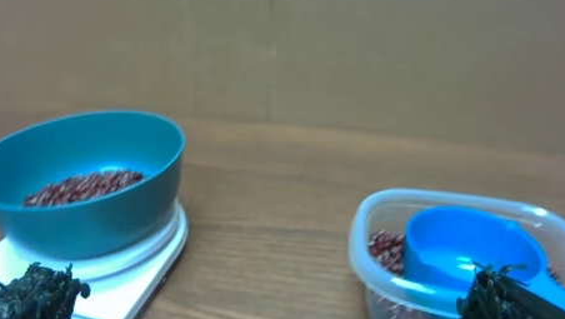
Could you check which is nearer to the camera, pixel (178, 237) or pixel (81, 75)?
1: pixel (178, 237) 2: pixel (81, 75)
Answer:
1
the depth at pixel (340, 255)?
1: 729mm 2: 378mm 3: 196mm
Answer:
2
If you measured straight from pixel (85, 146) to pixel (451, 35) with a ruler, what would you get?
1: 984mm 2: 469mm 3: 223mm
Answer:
2
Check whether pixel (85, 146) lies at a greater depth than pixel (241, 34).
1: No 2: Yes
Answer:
1
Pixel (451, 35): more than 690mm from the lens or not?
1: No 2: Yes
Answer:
1
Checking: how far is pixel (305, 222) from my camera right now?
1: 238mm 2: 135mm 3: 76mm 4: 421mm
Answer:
4
